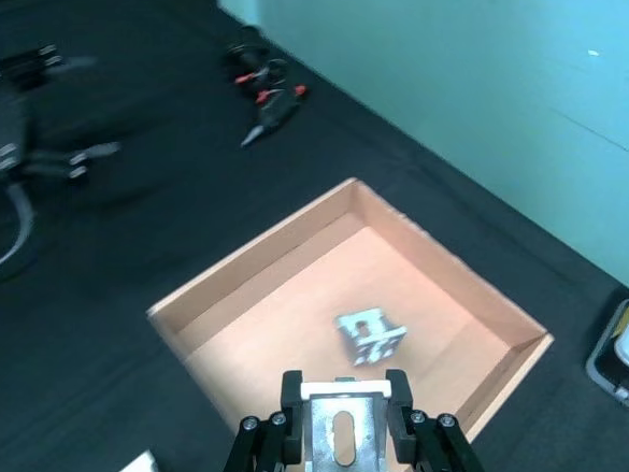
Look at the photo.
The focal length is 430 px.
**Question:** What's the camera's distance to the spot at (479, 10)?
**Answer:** 612 millimeters

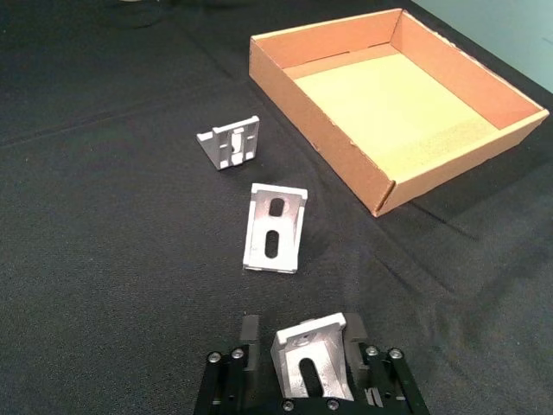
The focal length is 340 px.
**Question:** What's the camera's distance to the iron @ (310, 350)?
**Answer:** 163 millimeters

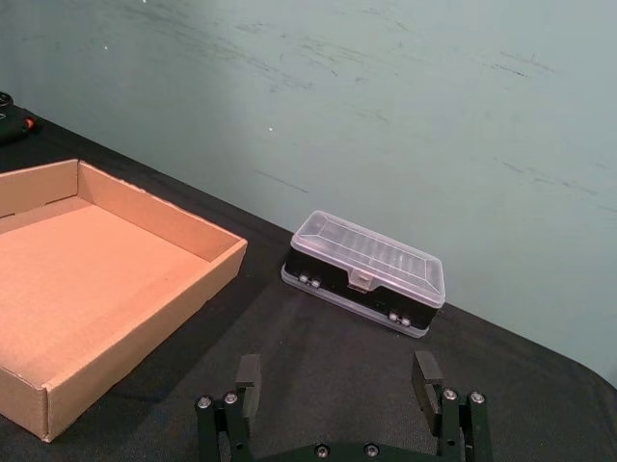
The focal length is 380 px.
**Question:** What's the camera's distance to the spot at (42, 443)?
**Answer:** 191 millimeters

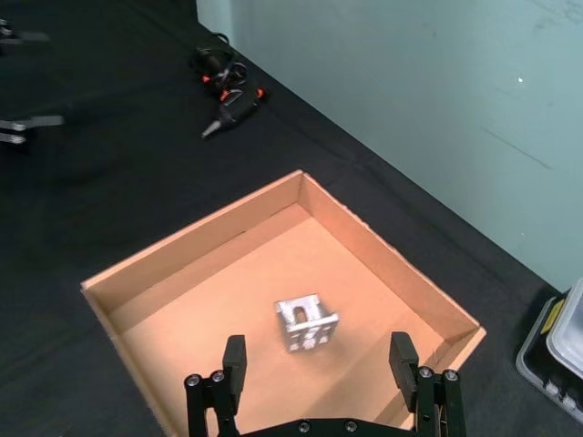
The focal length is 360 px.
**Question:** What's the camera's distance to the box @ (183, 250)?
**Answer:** 284 millimeters

